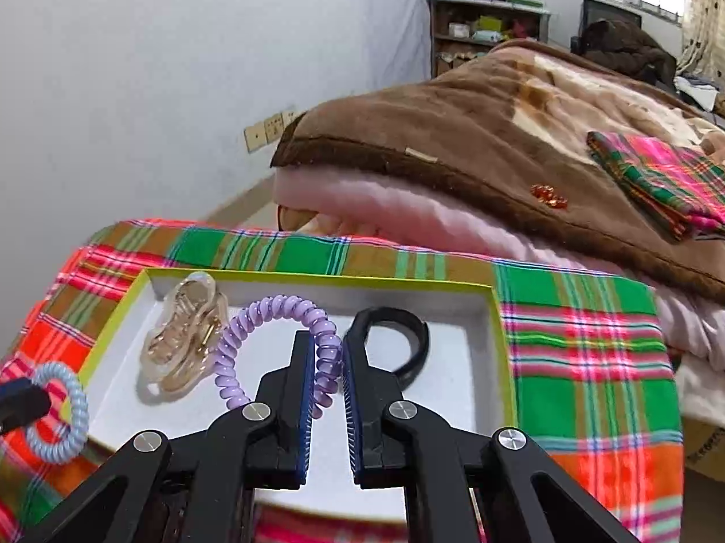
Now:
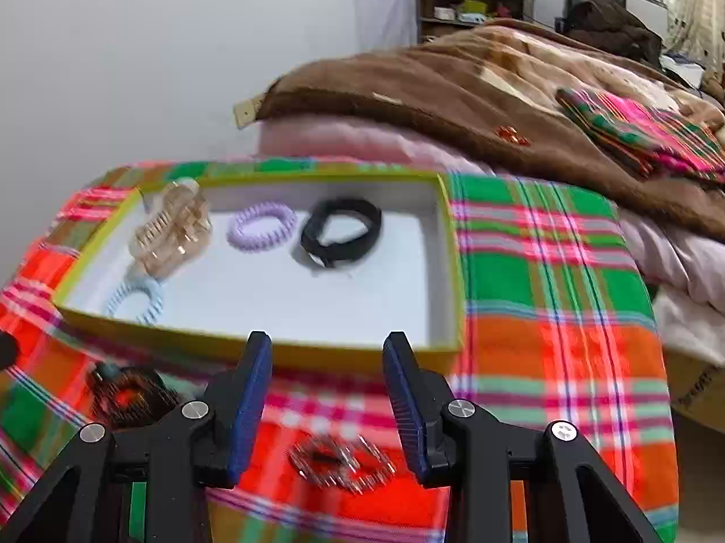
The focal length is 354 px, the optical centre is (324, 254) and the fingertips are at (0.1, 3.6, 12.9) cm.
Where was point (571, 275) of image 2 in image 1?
[613, 392]
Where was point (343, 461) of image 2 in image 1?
out of view
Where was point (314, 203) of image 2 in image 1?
[350, 307]
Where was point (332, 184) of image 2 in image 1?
[371, 291]
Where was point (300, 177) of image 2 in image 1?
[334, 280]
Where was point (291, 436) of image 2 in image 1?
out of view
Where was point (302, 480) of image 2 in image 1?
out of view
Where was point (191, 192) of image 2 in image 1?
[207, 292]
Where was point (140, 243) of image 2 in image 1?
[155, 358]
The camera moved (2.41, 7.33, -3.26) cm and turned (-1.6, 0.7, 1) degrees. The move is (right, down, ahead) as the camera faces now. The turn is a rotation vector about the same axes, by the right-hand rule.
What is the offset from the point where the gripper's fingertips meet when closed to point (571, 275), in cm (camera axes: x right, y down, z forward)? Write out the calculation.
Match in image 1: (613, 392)
Lens distortion: too large to triangulate
Estimated depth ≈ 20.8 cm
Right of the camera ≈ 17.7 cm
Down from the camera ≈ 1.5 cm
From the fingertips = (right, down, depth) - fingertips = (17.7, 1.5, 20.8) - (0.1, 3.6, 12.9) = (17.6, -2.1, 7.9) cm
Between the fingers? no
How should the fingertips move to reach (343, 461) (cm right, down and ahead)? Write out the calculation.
Match in image 1: out of view, so can't triangulate
Estimated depth ≈ 14.9 cm
Right of the camera ≈ 0.9 cm
Down from the camera ≈ 10.0 cm
From the fingertips = (right, down, depth) - fingertips = (0.9, 10.0, 14.9) - (0.1, 3.6, 12.9) = (0.8, 6.4, 2.0) cm
Between the fingers? no
